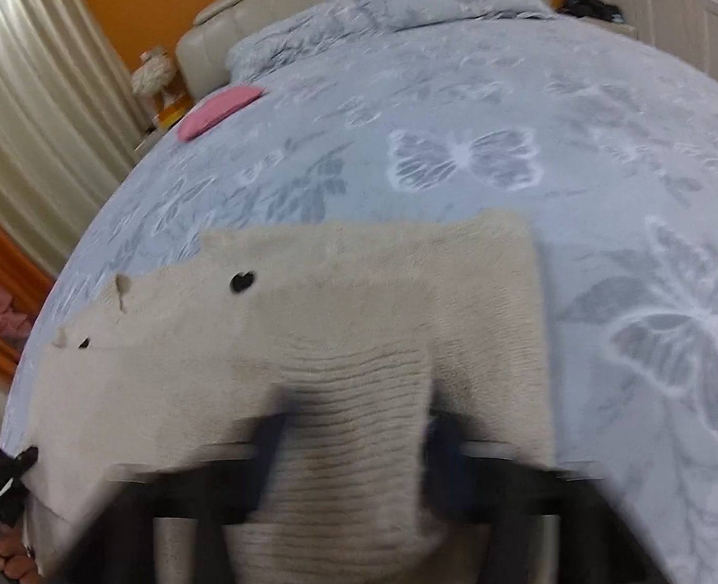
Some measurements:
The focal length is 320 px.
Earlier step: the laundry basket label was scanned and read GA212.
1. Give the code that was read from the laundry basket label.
GA212
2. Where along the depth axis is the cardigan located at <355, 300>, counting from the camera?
5.6 inches
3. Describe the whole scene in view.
A cream knitted garment lies partly folded on a bed, with the blurry dark jaws of a gripper in front of it. The bed has a pale blue-grey cover patterned with butterflies and leaves. Behind it are a padded headboard, an orange wall, a lamp and a light curtain.
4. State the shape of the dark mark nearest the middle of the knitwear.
It is heart-shaped.
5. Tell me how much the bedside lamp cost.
Can't tell from the photo.
